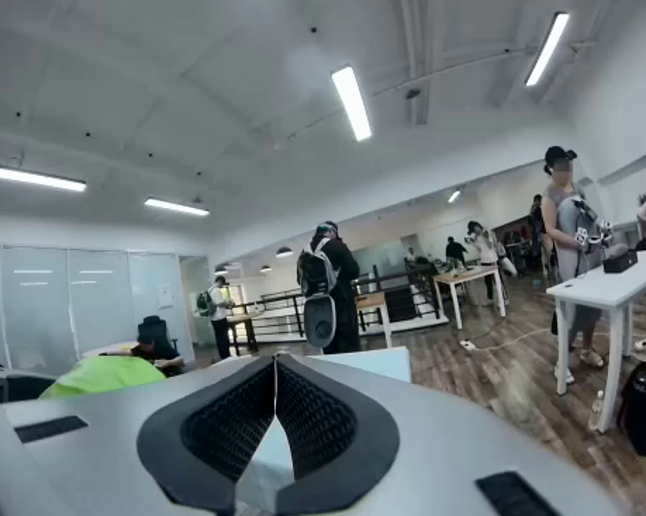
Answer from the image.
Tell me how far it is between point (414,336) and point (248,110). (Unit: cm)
400.9 cm.
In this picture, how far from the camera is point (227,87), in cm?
198.2 cm.
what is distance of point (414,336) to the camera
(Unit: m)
3.041 m.
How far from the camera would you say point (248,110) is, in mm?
2440 mm.
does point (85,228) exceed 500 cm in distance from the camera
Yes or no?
No.
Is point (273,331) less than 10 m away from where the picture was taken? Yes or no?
Yes.
